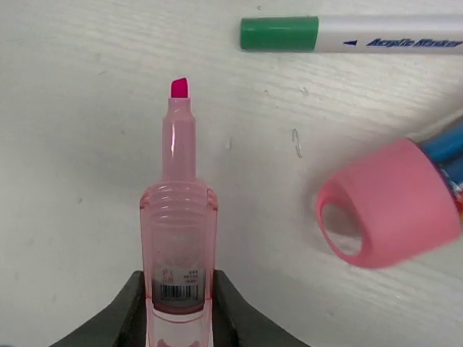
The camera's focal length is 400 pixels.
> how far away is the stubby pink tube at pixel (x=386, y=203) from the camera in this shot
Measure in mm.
136mm.
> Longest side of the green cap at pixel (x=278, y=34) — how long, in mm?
30mm.
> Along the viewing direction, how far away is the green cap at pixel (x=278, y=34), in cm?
15.9cm.
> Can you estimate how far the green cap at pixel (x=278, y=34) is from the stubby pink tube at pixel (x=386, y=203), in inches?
3.1in.
